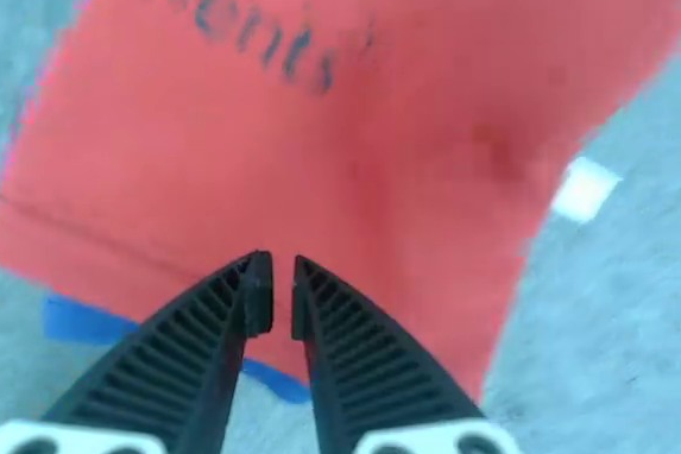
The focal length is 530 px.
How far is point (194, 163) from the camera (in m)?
0.218
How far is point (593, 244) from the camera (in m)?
0.270
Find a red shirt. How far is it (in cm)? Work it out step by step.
Location: (313, 133)
Endpoints: (89, 3), (558, 182)
Size in pixels = √((558 − 89)² + (182 − 3)²) = 502 px
Real size ≈ 21.8 cm
Distance = focal length × real size ÷ size in pixels = 530 × 21.8 ÷ 502 = 23.0 cm
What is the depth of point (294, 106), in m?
0.223
